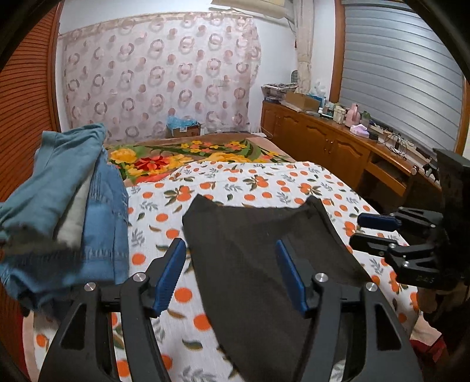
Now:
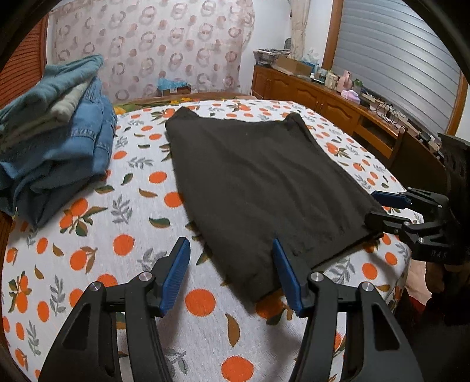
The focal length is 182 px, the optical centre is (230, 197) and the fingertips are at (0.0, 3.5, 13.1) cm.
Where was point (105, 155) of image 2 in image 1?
[124, 267]
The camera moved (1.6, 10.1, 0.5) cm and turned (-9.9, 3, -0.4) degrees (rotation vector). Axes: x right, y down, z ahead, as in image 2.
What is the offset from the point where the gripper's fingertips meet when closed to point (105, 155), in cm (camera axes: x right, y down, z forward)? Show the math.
Same point in image 1: (124, 267)
Lens distortion: too large to triangulate
Depth ≈ 17.6 cm
Right of the camera ≈ -15.0 cm
Down from the camera ≈ -5.2 cm
From the fingertips = (right, down, depth) - fingertips = (-15.0, -5.2, 17.6) - (0.0, 3.5, 13.1) = (-15.0, -8.7, 4.5) cm
Between the fingers? no
